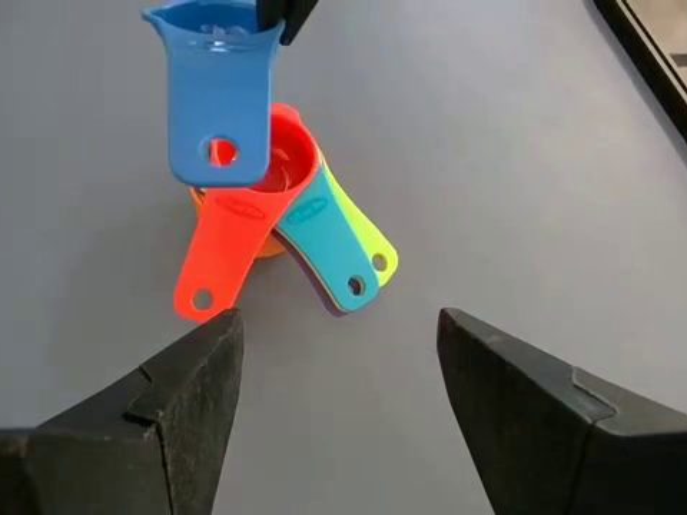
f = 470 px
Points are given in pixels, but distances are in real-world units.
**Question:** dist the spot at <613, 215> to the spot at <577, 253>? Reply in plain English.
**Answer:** The distance is about 0.058 metres.

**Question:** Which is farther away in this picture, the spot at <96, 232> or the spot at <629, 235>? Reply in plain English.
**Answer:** I think the spot at <629, 235>.

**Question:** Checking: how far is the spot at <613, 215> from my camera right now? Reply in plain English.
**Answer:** Somewhere near 0.403 metres.

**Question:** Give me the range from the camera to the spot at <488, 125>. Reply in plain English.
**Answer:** I'd say 0.419 metres.

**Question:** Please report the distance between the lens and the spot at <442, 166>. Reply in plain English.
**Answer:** It's 0.386 metres away.

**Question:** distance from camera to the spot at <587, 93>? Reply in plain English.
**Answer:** Depth: 0.468 metres.

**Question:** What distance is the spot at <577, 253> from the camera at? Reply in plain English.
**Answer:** Looks like 0.377 metres.

